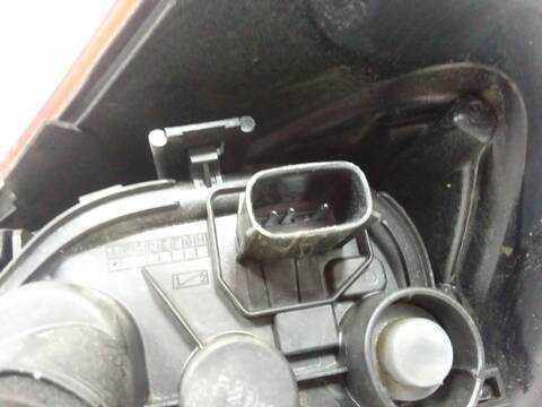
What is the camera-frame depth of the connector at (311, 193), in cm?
10.3
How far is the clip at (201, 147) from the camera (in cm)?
10.5
